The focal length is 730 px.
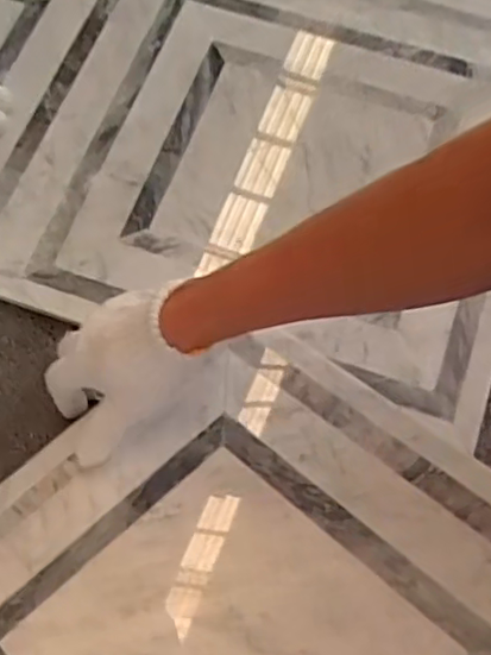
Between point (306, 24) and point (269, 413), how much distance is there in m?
0.406

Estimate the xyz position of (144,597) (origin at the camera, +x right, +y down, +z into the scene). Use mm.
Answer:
(-64, 171, 438)

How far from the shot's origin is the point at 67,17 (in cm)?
73.1

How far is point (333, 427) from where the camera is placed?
50.6 centimetres

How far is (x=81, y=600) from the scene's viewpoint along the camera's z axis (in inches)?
17.49

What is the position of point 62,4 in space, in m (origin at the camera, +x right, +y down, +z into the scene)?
(-0.180, -0.302, 0.741)

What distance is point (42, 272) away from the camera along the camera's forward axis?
0.602m

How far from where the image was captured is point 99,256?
614 mm

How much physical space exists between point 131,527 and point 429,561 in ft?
0.620

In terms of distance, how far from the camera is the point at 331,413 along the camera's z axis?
0.511m

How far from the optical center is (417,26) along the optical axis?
760 millimetres

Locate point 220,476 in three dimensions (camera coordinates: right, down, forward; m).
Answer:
(-0.018, 0.104, 0.495)

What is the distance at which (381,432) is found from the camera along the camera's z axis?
0.498 m

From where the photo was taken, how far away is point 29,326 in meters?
0.588
